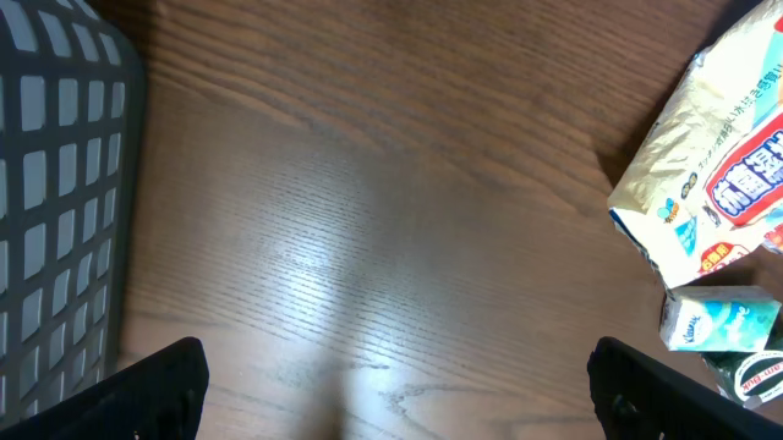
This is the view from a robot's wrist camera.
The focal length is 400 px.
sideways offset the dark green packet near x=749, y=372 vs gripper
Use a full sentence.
To be in line with the dark green packet near x=749, y=372, the fingertips should slide 31.2 cm to the right.
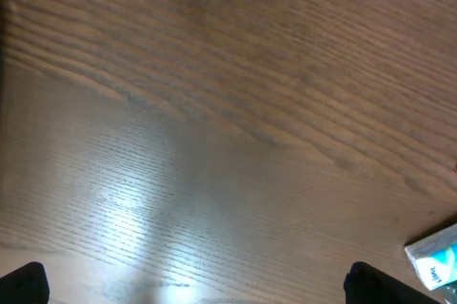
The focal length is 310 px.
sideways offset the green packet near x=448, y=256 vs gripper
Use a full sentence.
To be in line with the green packet near x=448, y=256, the fingertips should slide 27.3 cm to the right.
